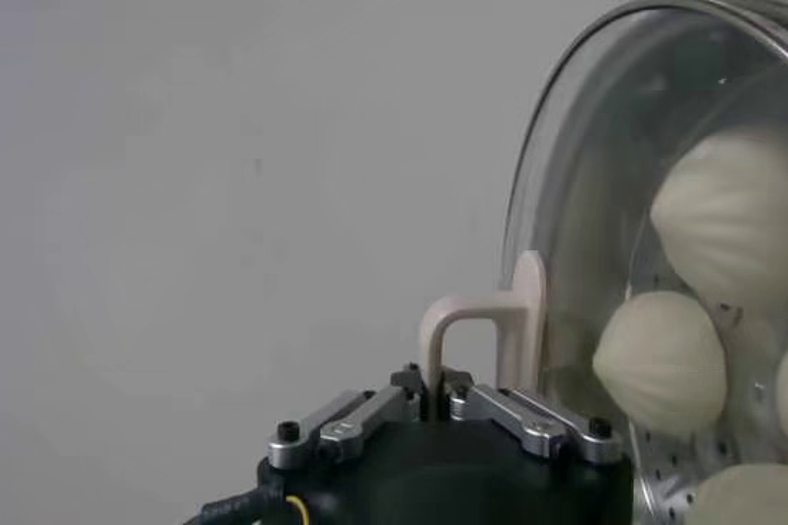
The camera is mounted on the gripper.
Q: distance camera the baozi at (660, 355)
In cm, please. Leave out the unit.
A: 24.0
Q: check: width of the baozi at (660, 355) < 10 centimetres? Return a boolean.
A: true
